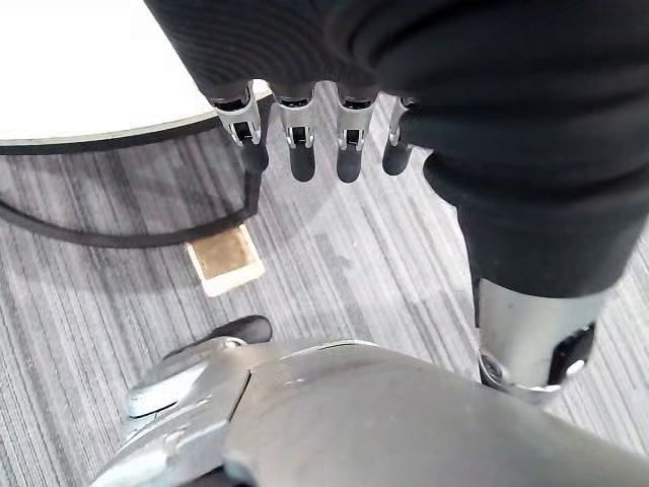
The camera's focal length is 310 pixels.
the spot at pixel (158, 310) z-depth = 0.527 metres
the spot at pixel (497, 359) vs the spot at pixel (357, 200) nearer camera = the spot at pixel (497, 359)
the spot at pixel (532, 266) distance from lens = 0.074 metres
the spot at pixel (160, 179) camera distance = 0.565 metres
